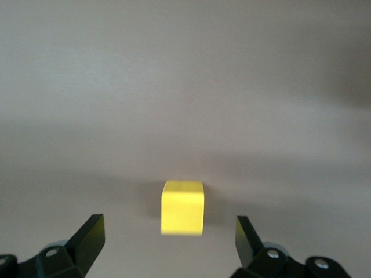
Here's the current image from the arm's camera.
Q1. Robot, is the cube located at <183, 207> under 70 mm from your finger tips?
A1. Nope

